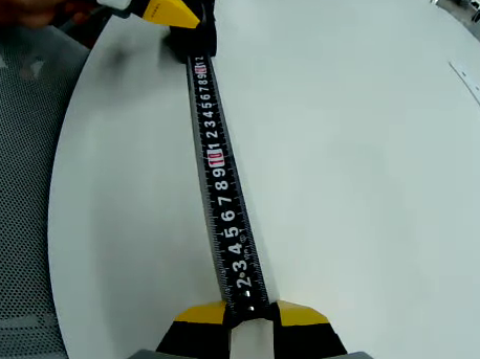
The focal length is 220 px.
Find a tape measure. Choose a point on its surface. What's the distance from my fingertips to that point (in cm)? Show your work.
Where the fingertips would meet: at (253, 300), depth ≈ 12.5 cm
Tape measure: at (232, 239), depth ≈ 12.9 cm
Ahead = object depth - fingertip depth = 12.9 - 12.5 = 0.4 cm
Right of the fingertips ≈ -1.3 cm
Down from the fingertips ≈ -3.8 cm
Straight-line distance = √(ahead² + right² + down²) = √(0.4² + (-1.3)² + (-3.8)²) = 4.0 cm
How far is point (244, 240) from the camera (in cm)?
12.9
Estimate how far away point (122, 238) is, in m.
0.143
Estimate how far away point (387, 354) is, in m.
0.109
